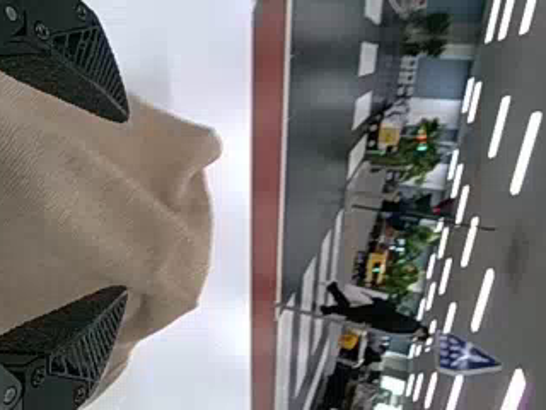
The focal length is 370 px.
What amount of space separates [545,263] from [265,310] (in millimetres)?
3444

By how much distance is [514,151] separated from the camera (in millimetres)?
6669

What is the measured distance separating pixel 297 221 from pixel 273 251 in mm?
739

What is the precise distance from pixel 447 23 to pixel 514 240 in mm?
8781

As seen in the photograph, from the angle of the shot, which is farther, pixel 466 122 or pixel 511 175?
pixel 466 122

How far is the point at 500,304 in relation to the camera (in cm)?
574.5

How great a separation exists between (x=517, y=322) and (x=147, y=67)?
19.490 feet

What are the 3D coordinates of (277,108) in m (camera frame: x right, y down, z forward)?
(0.033, -0.790, 3.028)

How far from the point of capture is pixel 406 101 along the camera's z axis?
1250.4cm

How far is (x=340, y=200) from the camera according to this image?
22.090 ft

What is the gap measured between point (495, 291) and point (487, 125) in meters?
4.99

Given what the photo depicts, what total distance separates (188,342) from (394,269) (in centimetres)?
1128.5

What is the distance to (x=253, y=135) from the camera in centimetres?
269.7

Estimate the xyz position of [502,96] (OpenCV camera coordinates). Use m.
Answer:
(5.097, -2.411, 8.185)

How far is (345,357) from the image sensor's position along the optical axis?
8.88 m

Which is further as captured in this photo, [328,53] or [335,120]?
[335,120]

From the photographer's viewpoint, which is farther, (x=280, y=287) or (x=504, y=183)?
(x=504, y=183)

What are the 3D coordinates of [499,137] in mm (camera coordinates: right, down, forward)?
(4795, -1432, 7828)

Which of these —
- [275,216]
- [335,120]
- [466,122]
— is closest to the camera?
[275,216]

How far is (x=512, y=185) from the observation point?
20.144 ft

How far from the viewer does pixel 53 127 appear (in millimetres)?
262

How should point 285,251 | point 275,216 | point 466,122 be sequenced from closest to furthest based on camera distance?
1. point 275,216
2. point 285,251
3. point 466,122

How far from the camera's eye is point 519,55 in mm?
7224
